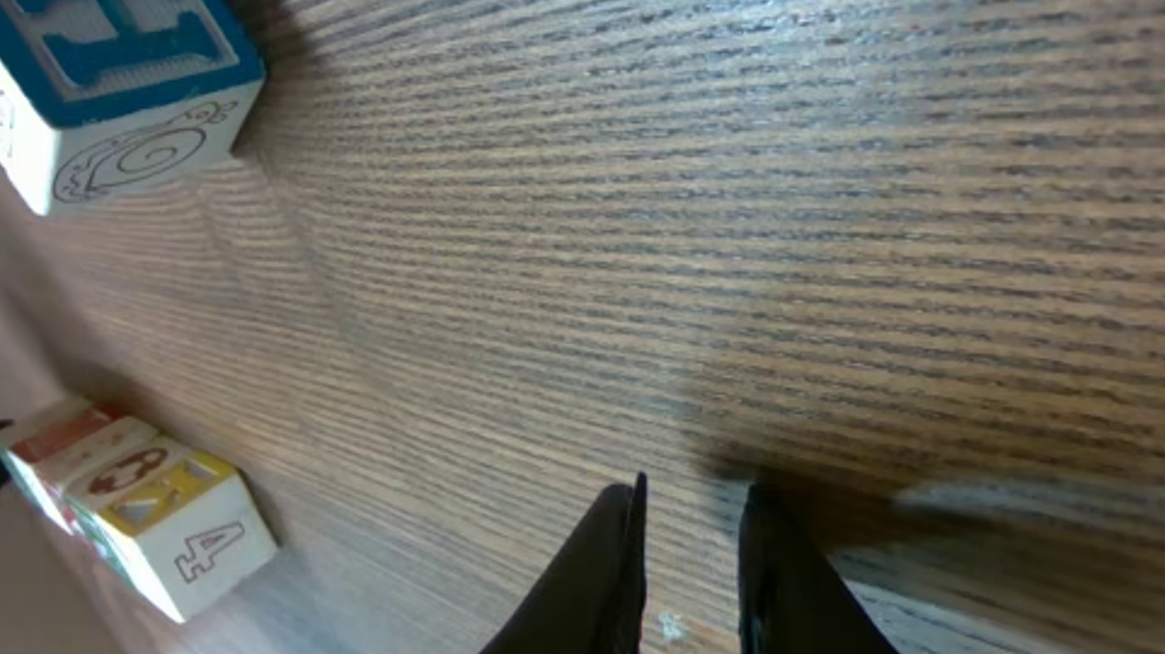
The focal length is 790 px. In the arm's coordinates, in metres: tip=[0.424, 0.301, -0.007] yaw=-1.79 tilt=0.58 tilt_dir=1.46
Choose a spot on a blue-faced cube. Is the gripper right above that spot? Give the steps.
Blue-faced cube: at (90, 54)
Going straight down, the gripper lands at: (720, 488)
Gap right in the image ≈ -0.087 m
Gap up in the image ≈ 0.047 m
Image right, in the arm's axes = (cos(yaw), sin(yaw)) = (cos(-1.79), sin(-1.79)) = (-0.217, -0.976)
Image up, in the arm's axes = (-sin(yaw), cos(yaw)) = (0.976, -0.217)
Move = gap right × image right + gap up × image up = -0.087 × (-0.217, -0.976) + 0.047 × (0.976, -0.217) = (0.065, 0.075) m
New position = tip + move = (0.424, 0.301) + (0.065, 0.075) = (0.489, 0.376) m
Length of the move = √(0.065² + 0.075²) = 0.099 m
Lined up (within 0.02 m)? 0.099 ≥ 0.02, so no
